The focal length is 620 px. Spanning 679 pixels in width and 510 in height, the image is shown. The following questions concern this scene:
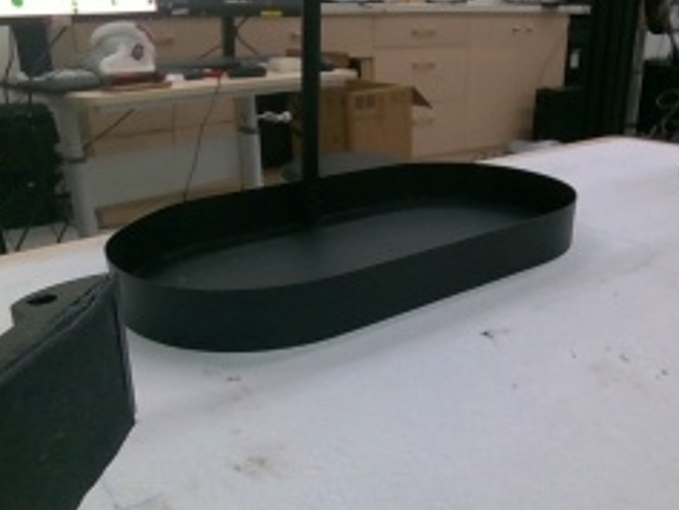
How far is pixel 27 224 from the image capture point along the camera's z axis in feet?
8.087

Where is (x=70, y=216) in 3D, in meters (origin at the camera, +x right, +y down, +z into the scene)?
(-1.079, -0.154, 2.540)

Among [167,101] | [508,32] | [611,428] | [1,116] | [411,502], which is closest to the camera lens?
[411,502]

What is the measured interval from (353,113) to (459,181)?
6.061ft

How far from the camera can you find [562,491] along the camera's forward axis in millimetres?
186

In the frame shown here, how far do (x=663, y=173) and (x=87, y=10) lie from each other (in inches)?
58.53

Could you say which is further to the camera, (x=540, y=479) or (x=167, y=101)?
(x=167, y=101)

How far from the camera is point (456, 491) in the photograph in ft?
0.618

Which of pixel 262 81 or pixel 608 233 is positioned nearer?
pixel 608 233

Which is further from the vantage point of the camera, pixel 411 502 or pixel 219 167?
pixel 219 167

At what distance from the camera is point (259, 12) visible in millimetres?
1922

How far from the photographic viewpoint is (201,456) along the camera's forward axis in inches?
8.20

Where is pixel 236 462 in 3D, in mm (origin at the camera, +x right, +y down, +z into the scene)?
(-34, 68, 204)

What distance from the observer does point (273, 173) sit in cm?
265.4

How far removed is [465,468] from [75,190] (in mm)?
1721

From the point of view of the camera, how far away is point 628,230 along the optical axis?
412 mm

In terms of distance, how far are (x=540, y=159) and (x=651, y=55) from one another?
4.106 metres

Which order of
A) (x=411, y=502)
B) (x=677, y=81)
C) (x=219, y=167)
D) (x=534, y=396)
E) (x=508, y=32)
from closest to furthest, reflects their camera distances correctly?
(x=411, y=502)
(x=534, y=396)
(x=219, y=167)
(x=508, y=32)
(x=677, y=81)

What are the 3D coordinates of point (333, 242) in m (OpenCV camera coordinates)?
(-0.003, -0.008, 0.403)

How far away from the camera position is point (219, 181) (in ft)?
6.879

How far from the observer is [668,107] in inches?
146.86

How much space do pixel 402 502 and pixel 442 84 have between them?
3.153m

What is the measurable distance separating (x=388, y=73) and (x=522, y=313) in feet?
9.240
